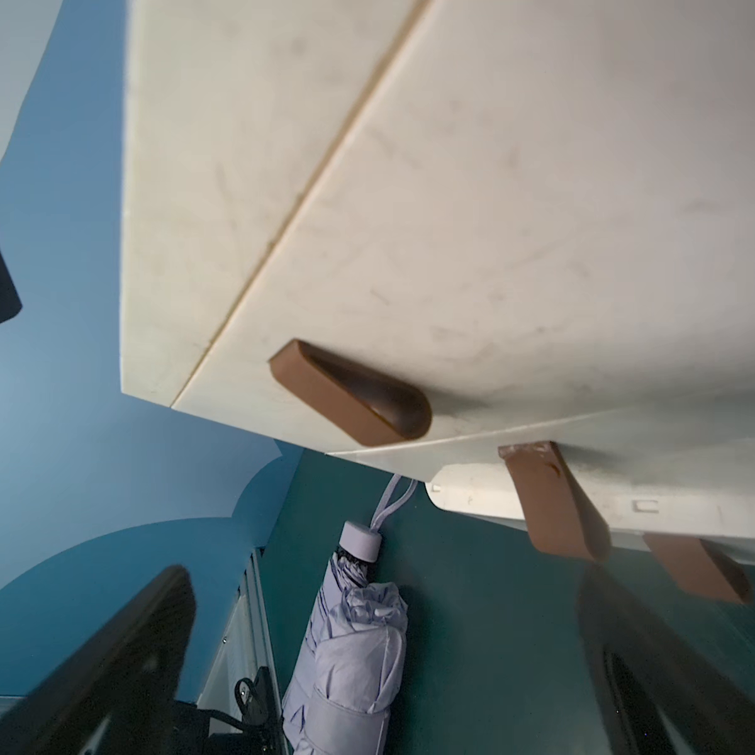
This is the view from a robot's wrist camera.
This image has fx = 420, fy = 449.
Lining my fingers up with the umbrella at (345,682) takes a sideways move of 0.02 m left.
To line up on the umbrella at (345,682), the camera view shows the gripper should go down.
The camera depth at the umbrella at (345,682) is 0.31 m.
